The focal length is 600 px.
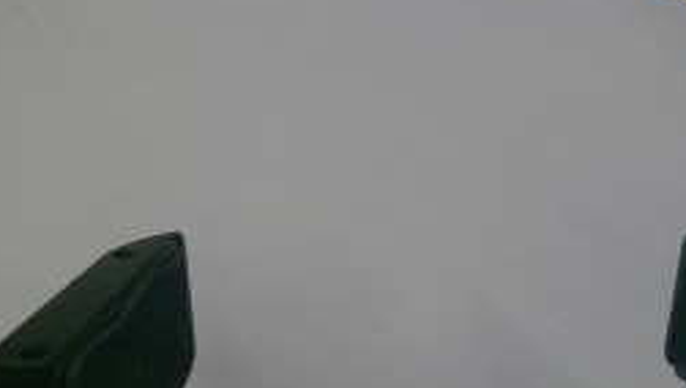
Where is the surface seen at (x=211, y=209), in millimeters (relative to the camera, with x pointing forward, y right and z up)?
(177, -38, -5)

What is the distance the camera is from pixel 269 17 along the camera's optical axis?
25.9cm

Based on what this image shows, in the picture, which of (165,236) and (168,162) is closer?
(165,236)

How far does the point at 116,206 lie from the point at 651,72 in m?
0.258

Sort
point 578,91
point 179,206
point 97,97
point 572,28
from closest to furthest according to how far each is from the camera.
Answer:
point 179,206
point 97,97
point 578,91
point 572,28

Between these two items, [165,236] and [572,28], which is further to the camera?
[572,28]

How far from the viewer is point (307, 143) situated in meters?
0.205

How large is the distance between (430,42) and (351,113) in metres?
0.072

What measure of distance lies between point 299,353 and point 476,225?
76 mm

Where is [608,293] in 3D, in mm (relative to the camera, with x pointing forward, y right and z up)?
(180, 83, -31)

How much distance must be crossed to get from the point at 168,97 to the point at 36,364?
15.9 centimetres

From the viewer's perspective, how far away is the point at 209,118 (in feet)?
0.673

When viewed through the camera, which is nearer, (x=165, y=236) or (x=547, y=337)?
(x=165, y=236)

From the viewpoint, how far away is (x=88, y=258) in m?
0.157

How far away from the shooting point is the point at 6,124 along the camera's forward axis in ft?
0.612

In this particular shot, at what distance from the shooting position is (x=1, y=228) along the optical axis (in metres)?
0.159

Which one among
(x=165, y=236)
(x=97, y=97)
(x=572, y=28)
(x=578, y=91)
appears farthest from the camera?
(x=572, y=28)

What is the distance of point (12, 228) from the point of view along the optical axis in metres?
0.160

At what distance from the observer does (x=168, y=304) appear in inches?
3.49

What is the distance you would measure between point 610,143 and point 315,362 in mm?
162

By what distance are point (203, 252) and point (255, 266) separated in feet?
0.048

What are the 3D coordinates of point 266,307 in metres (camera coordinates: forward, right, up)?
(0.156, -0.020, -0.030)

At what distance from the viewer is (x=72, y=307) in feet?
0.244
